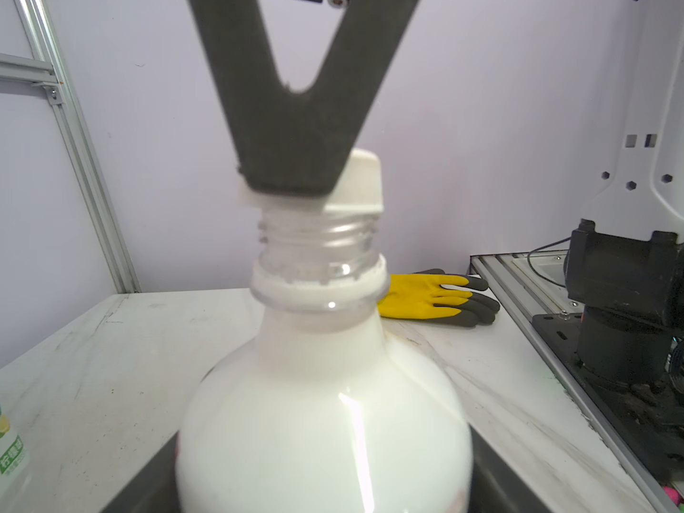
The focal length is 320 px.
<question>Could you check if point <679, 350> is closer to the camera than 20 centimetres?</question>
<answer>no</answer>
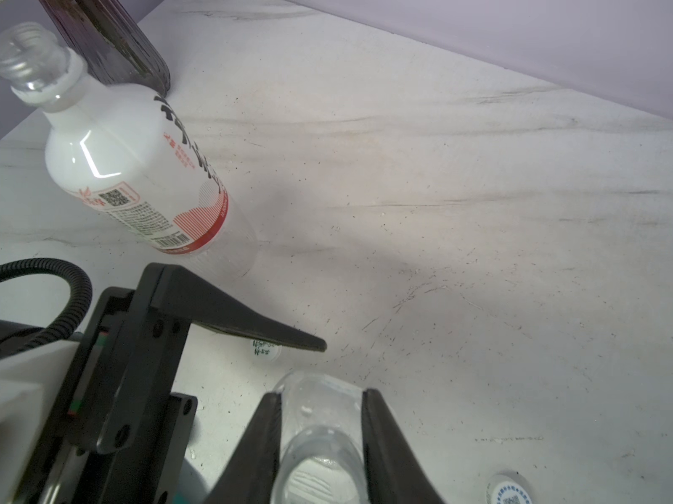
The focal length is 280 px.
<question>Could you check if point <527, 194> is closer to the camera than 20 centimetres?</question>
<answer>no</answer>
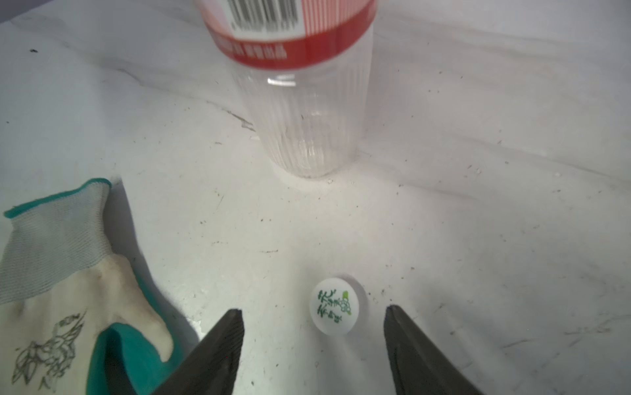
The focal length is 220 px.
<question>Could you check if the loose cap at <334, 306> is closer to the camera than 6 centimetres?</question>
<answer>no</answer>
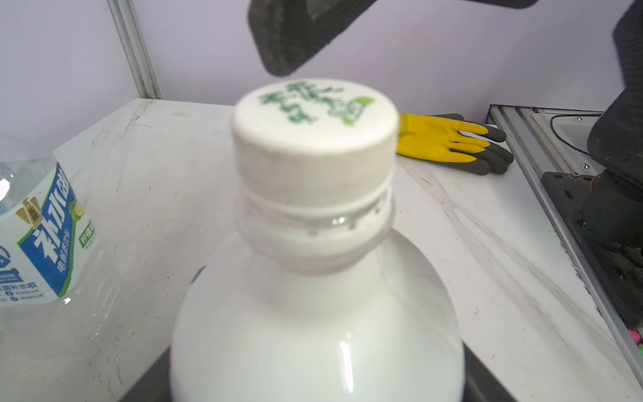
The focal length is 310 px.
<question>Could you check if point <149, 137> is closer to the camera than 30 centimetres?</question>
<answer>no</answer>
